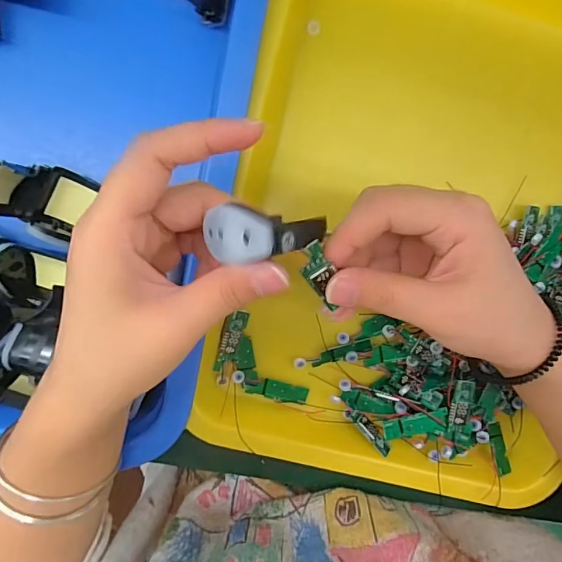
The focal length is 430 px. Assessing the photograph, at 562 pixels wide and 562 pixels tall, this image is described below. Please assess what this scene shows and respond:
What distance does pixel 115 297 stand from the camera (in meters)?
0.166

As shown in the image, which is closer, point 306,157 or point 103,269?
point 103,269

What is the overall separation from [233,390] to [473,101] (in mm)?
246

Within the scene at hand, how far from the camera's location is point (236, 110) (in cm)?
24.4

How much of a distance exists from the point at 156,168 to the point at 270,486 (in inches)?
10.10

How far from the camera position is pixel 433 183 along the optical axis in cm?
28.1

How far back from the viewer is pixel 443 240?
173mm

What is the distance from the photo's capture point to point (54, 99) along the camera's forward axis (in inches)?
11.56

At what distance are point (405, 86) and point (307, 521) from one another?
293mm

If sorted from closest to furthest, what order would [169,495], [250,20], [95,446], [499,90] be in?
1. [95,446]
2. [250,20]
3. [499,90]
4. [169,495]

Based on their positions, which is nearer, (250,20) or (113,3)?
(250,20)

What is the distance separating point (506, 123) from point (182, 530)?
338 mm

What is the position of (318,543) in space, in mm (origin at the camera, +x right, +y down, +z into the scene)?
(25, 162, 263)

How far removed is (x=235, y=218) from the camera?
0.529 feet

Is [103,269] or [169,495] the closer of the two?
[103,269]

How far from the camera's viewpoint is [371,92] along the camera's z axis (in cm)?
28.2

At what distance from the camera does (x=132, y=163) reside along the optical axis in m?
0.154

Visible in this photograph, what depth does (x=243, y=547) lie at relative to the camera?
0.864 ft

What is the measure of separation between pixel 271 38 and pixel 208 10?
4.4 cm

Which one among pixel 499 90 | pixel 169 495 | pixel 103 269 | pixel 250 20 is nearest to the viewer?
pixel 103 269

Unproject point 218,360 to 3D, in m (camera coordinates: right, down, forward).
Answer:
(-0.038, 0.051, 0.284)

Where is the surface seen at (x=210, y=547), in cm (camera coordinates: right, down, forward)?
(-4.3, 16.9, 27.7)

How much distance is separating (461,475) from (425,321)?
151 millimetres
